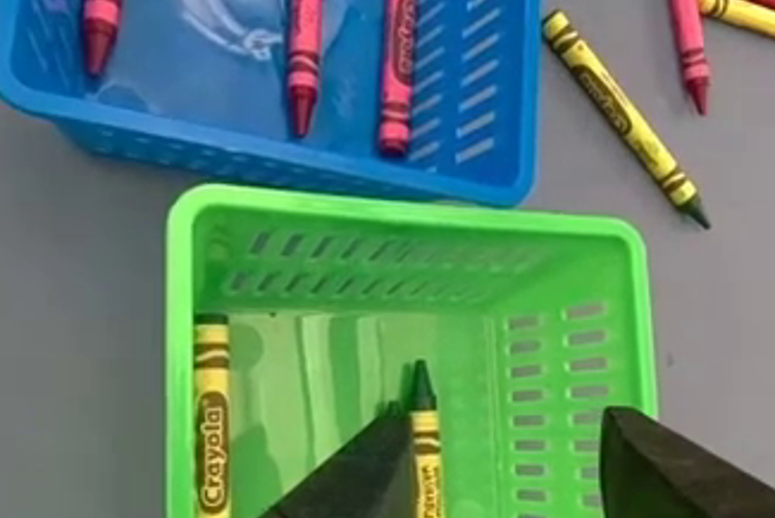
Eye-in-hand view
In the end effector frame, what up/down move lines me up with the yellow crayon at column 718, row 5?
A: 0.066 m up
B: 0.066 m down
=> A
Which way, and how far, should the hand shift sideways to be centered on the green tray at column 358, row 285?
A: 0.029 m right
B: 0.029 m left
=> B
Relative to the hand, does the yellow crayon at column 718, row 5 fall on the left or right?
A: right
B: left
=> A
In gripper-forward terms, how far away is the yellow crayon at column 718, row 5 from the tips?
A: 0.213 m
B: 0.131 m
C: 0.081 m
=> A
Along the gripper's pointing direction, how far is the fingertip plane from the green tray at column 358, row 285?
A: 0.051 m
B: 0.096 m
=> B
